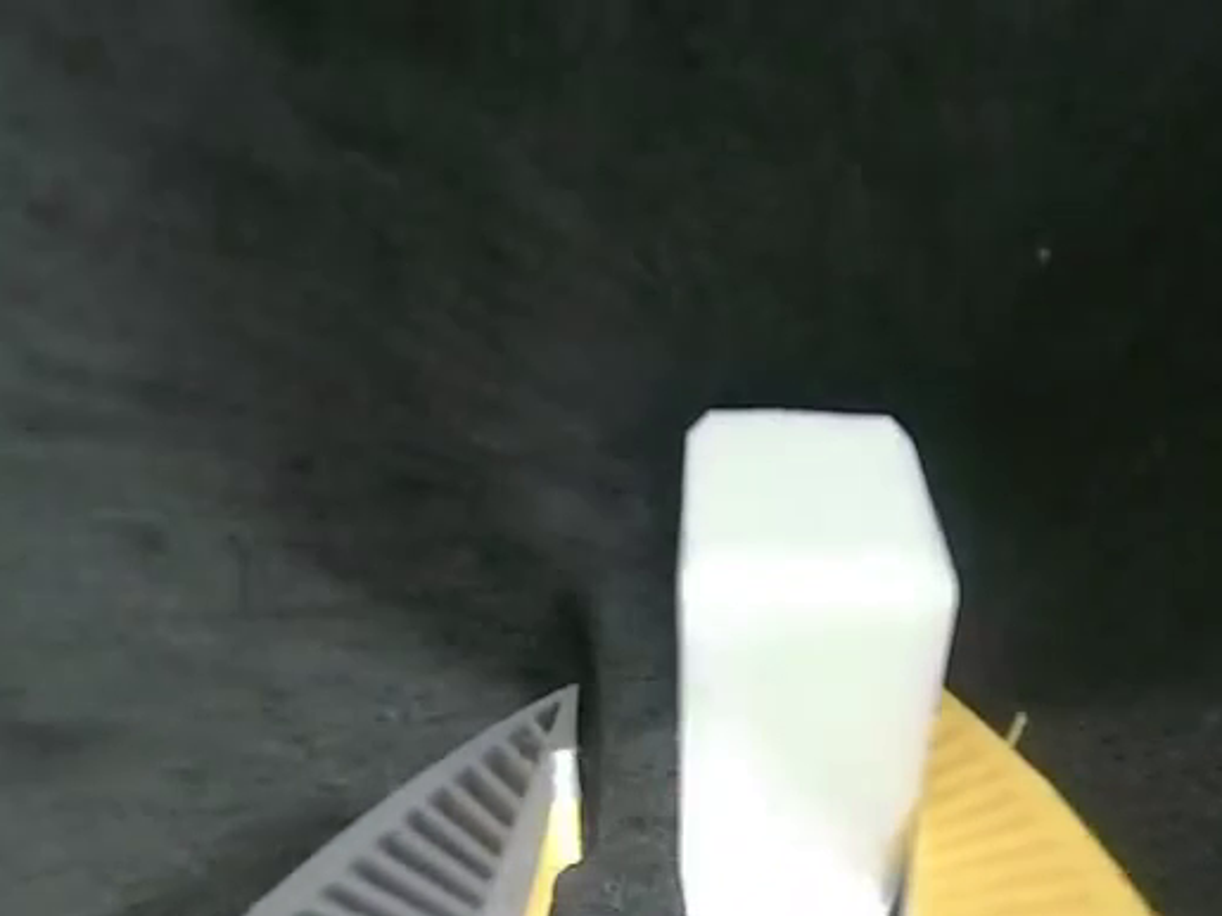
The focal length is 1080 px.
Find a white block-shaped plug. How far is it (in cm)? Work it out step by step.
Location: (817, 582)
Opposite edges: (679, 688), (940, 688)
Size in pixels = 940 - 679 = 261 px
True size ≈ 2.1 cm
Depth = focal length × true size / size in pixels = 1080 × 2.1 / 261 = 8.7 cm
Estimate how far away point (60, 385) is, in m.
0.102
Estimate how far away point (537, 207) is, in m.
0.096
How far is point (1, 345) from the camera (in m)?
0.100
